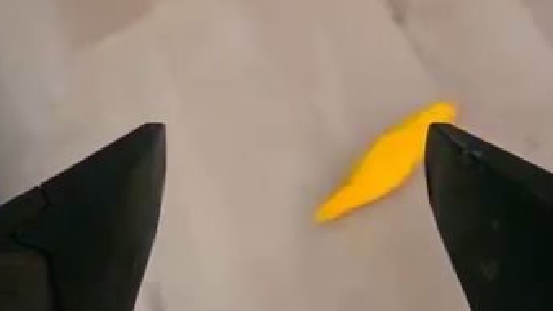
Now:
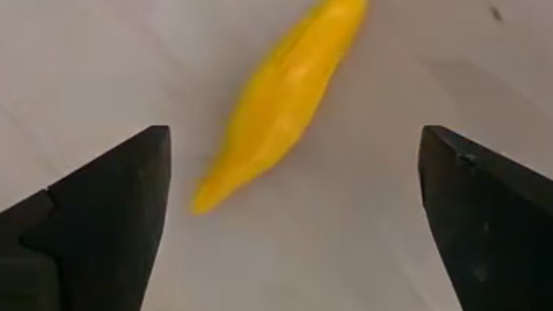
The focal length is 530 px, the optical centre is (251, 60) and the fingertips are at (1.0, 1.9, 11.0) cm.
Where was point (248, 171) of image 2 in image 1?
[357, 200]
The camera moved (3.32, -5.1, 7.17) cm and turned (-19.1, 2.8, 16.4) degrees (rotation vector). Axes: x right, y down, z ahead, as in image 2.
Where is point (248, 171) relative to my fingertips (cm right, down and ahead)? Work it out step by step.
In image 1: (357, 200)
Lens distortion: small
With the camera's turn undone = (357, 200) rotated by (19.1, -2.8, -16.4) degrees = (338, -9)
Disparity in y = -9 - 171 = -180 px
Pixels from centre = -9 - 60 = -69 px
Depth = (focal length * move down - pixels from centre * move ahead) / disparity = (530 * (-5.1) - (-69) * 7.17) / (-180) = (-2703 - (-494.73)) / (-180) = -2208.27 / (-180) = 12.3 cm
Right of the camera = (x - centre x) * depth / focal length = (248 - 251) * 12.3 / 530 = -0.1 cm
Down from the camera = (y - centre y) * depth / focal length = (171 - 60) * 12.3 / 530 = 2.6 cm
From the fingertips = (right, down, depth) - fingertips = (-0.1, 2.6, 12.3) - (1.0, 1.9, 11.0) = (-1.1, 0.7, 1.3) cm
Is that point where the fingertips would close? maybe
